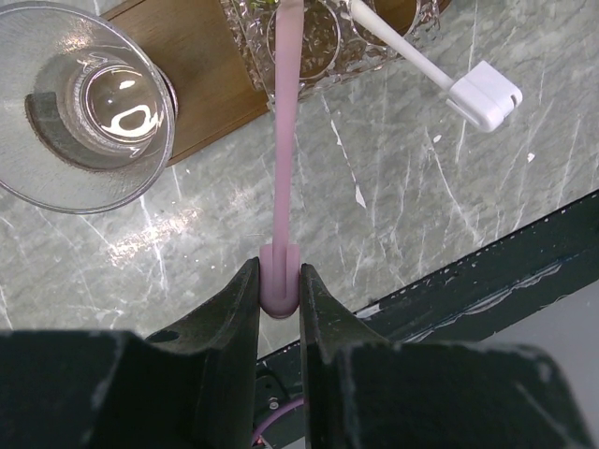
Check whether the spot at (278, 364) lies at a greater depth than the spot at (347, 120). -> Yep
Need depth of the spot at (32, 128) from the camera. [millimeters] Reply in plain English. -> Around 180 millimeters.
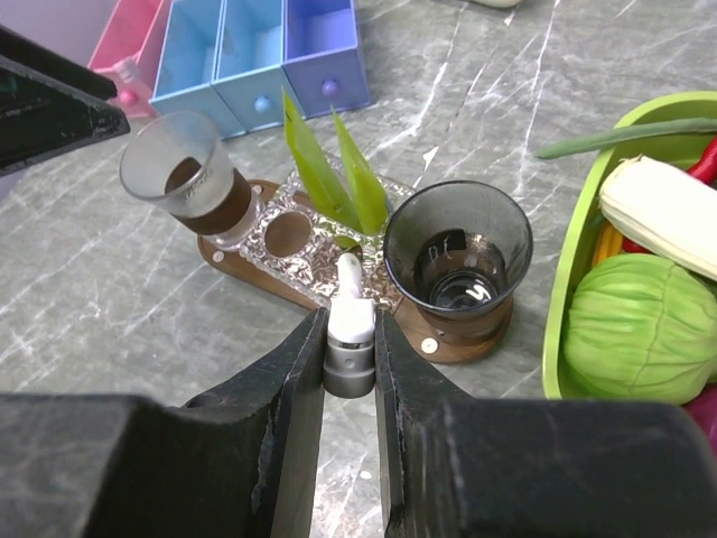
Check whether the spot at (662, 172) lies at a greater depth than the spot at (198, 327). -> Nope
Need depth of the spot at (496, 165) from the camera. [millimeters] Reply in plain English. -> Around 417 millimeters.
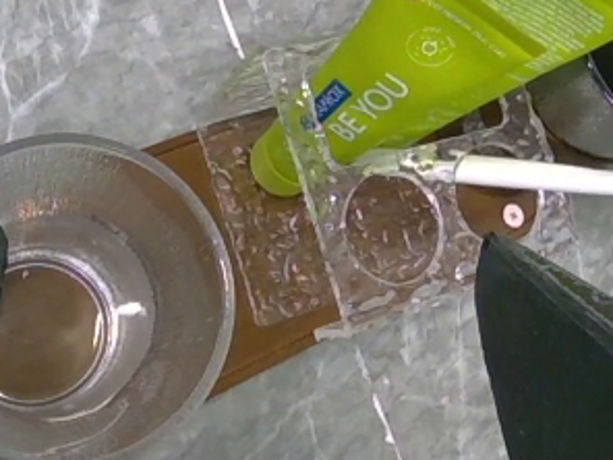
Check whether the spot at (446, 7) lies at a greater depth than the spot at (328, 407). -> Nope
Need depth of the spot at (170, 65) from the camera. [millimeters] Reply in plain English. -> Around 366 millimeters.
